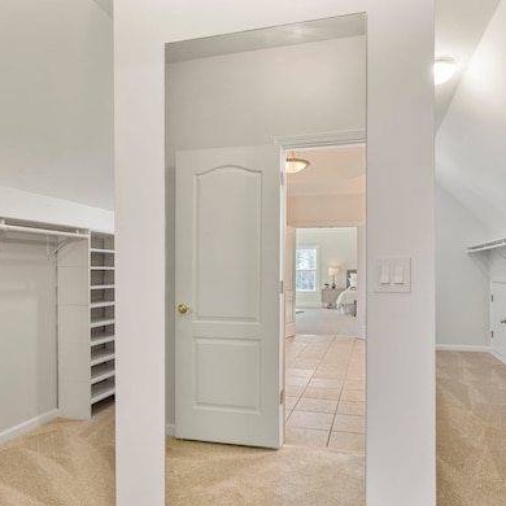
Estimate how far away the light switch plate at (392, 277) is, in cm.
126.7
